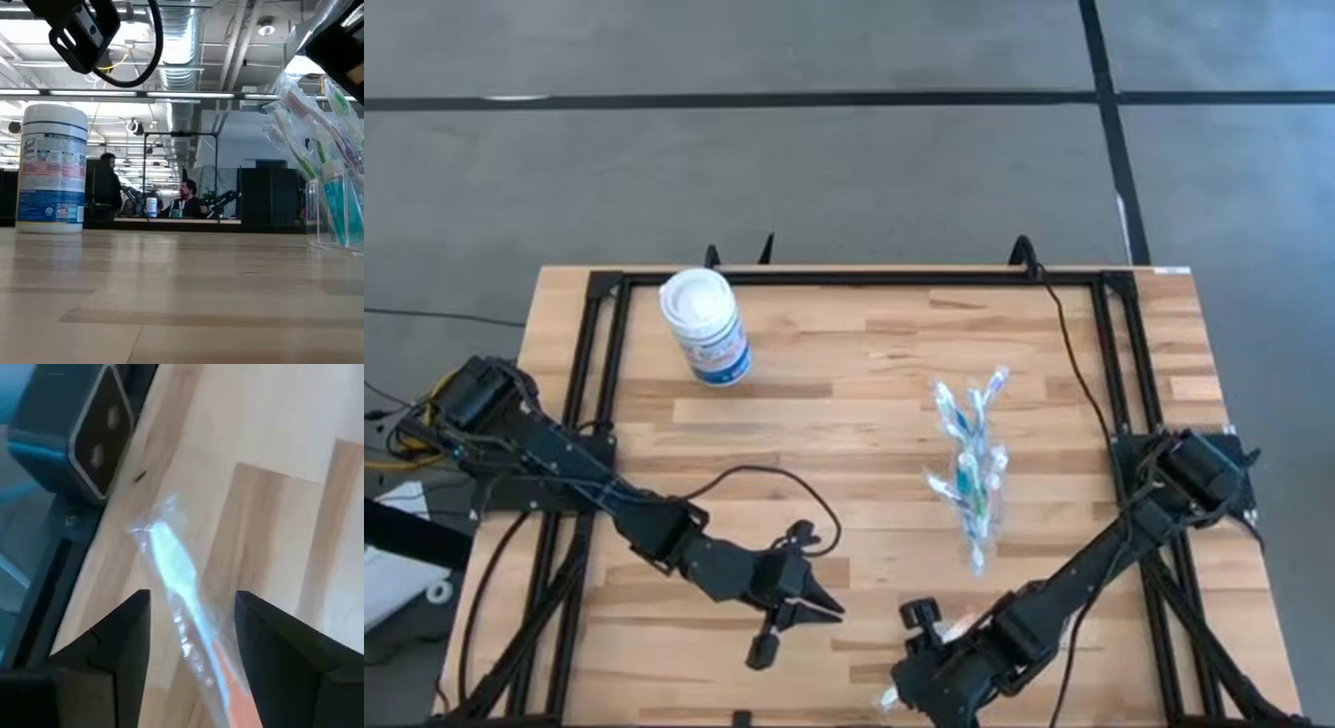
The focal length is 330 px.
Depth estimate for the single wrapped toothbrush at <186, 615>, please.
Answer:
It's about 14.3 cm away.
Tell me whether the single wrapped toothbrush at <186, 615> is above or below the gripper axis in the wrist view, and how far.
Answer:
Jog 2.2 cm down.
